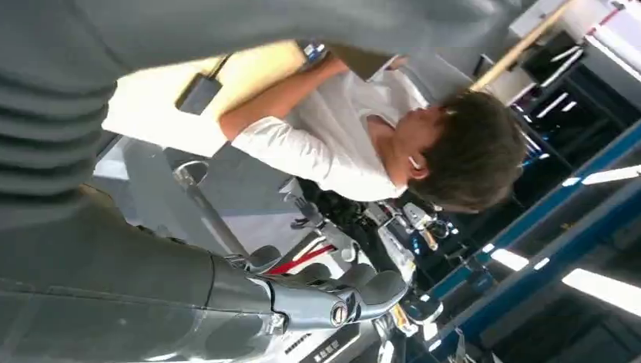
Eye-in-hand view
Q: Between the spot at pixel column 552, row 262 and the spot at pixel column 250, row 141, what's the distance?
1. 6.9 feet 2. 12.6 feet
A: 2.
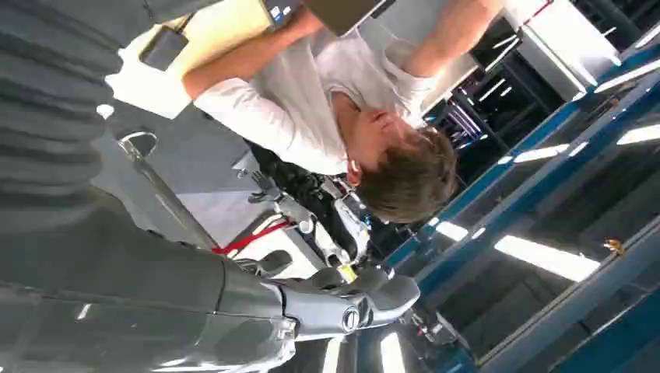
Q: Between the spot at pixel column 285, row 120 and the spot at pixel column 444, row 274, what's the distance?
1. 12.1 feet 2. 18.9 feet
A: 1.
